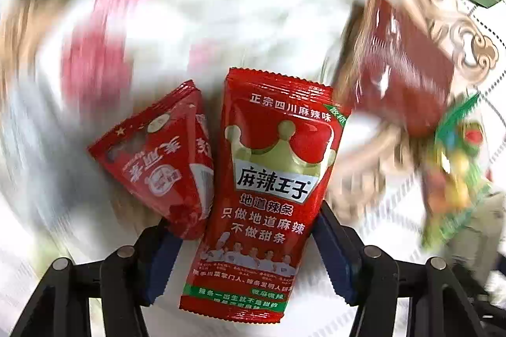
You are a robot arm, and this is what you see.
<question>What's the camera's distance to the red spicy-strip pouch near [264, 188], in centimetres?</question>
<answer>8.9 centimetres</answer>
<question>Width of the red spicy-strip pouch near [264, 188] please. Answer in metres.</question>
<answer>0.042 metres</answer>
